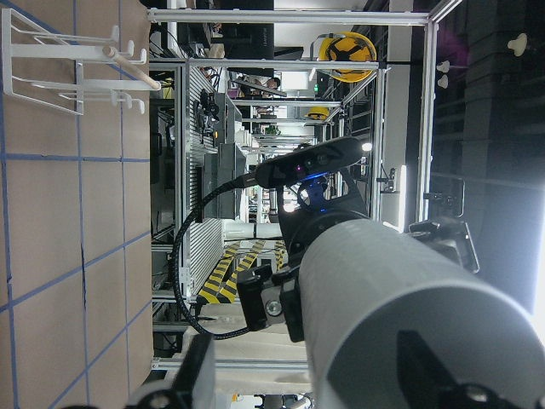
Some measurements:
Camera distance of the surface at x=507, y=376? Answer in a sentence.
From the viewpoint of this photo, the surface at x=507, y=376 is 14.4 centimetres away.

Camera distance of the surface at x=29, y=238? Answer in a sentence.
From the viewpoint of this photo, the surface at x=29, y=238 is 68.4 centimetres away.

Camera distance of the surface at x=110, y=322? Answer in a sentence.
From the viewpoint of this photo, the surface at x=110, y=322 is 103.1 centimetres away.

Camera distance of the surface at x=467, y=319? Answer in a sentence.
From the viewpoint of this photo, the surface at x=467, y=319 is 14.1 centimetres away.

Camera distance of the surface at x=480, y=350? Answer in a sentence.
From the viewpoint of this photo, the surface at x=480, y=350 is 14.5 centimetres away.

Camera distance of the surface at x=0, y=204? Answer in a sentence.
From the viewpoint of this photo, the surface at x=0, y=204 is 61.2 centimetres away.

